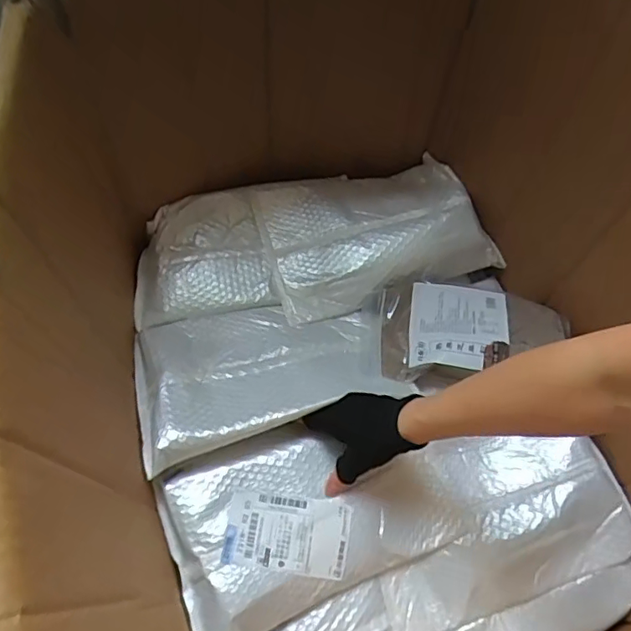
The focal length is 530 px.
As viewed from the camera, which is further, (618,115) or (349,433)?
(349,433)

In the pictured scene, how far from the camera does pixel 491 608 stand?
58.5cm

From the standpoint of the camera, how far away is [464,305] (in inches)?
26.73

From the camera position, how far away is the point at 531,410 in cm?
41.1

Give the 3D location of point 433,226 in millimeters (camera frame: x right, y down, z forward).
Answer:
(158, -120, 715)

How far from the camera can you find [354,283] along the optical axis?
0.70m

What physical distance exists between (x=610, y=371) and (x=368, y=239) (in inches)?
15.92

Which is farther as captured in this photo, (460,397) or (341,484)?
(341,484)

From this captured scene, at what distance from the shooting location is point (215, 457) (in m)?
0.58

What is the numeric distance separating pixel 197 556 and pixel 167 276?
12.92 inches

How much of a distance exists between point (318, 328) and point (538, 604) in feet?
1.31

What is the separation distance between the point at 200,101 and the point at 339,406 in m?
0.43

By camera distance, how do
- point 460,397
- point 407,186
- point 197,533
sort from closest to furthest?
point 460,397
point 197,533
point 407,186

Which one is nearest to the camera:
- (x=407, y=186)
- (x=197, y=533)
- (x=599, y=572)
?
(x=197, y=533)

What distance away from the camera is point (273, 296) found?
0.69 meters

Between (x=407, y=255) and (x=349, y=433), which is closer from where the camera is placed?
(x=349, y=433)

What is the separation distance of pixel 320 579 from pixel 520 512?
243 millimetres

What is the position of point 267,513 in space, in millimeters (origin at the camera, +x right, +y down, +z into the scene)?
(-51, 208, 560)

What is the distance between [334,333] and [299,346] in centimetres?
5.5

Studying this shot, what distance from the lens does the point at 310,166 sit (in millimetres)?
815

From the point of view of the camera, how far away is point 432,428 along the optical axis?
1.598 feet

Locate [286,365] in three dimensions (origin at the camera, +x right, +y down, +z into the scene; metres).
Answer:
(-0.034, 0.059, 0.636)

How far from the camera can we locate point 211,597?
20.58 inches
